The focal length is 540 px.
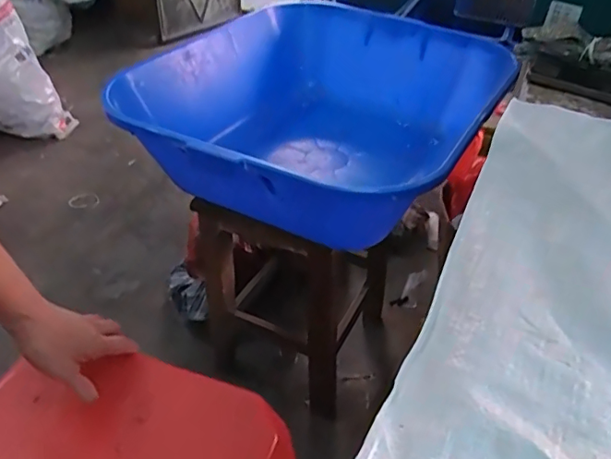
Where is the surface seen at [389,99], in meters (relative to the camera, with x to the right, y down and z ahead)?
(0.170, -0.261, 1.077)

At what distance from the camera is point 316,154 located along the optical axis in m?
0.98

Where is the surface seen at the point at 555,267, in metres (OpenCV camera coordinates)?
(0.172, 0.026, 0.361)

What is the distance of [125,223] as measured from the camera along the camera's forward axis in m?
1.56

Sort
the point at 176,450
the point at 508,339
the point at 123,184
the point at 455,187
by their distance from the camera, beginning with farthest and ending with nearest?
the point at 123,184 → the point at 455,187 → the point at 176,450 → the point at 508,339

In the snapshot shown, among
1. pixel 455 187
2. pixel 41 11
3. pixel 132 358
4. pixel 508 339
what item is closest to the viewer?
pixel 508 339

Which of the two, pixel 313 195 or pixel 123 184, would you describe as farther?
pixel 123 184

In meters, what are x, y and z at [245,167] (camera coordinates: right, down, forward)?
(-0.069, -0.072, 0.633)

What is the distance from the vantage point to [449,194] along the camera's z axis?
1143 mm

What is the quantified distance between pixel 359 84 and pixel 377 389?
0.64 metres

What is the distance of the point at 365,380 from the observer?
3.715 ft

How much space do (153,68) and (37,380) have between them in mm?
504

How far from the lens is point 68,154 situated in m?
1.82

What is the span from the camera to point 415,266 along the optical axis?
1455 mm

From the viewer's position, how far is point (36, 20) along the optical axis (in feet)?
7.51

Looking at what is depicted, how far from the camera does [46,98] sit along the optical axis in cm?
179.6

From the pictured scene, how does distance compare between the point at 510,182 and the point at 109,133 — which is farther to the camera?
the point at 109,133

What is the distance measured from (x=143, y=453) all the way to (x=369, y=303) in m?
0.83

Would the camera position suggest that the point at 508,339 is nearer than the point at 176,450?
Yes

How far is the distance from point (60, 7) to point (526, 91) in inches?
91.67

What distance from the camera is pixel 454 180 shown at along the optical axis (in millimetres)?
1155

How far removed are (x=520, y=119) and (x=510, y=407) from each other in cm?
34.2

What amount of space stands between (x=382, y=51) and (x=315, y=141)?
0.770 feet
